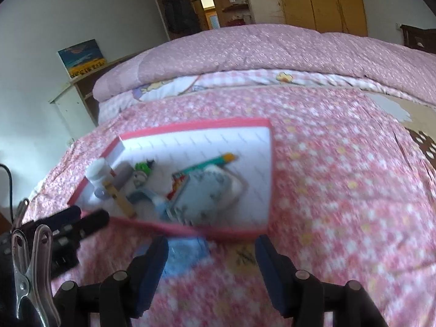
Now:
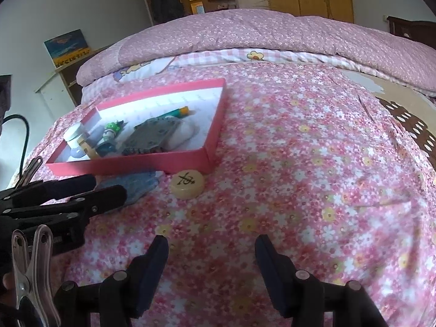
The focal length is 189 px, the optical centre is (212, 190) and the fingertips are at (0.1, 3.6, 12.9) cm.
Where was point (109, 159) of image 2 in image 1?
[150, 224]
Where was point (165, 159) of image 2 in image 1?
[220, 232]
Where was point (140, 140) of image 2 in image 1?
[189, 206]
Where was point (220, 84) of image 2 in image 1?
[264, 124]
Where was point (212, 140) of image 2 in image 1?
[270, 208]
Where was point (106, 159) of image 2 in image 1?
[146, 223]
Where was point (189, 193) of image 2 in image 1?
[247, 270]
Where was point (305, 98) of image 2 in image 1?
[350, 143]
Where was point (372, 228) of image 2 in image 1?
[404, 294]
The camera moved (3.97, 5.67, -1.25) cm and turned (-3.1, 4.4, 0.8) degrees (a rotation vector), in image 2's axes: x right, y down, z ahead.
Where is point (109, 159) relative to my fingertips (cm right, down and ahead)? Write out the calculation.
Match in image 1: (150, 224)
Lens distortion: too large to triangulate
Depth by eye: about 18.0 cm
Right of the camera: about -11.2 cm
Down from the camera: about -3.3 cm
From the fingertips = (right, down, depth) - fingertips = (-11.2, -3.3, 18.0) - (0.1, 3.6, 12.9) = (-11.3, -6.9, 5.1) cm
Between the fingers? no
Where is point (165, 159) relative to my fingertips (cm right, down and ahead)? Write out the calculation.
Match in image 1: (220, 232)
Lens distortion: small
Corrected for the turn = (220, 232) rotated by (3.1, -4.4, -0.8) degrees = (206, 221)
Disparity in y = 221 - 159 = 62 px
Pixels from centre = 221 - 190 = 31 px
Depth = (focal length * move down - pixels from centre * move ahead) / disparity = (189 * 5.67 - 31 * (-1.25)) / 62 = (1071.63 - (-38.75)) / 62 = 1110.38 / 62 = 17.9 cm
Right of the camera: about -4.6 cm
Down from the camera: about -3.0 cm
From the fingertips = (right, down, depth) - fingertips = (-4.6, -3.0, 17.9) - (0.1, 3.6, 12.9) = (-4.7, -6.6, 5.0) cm
Between the fingers? no
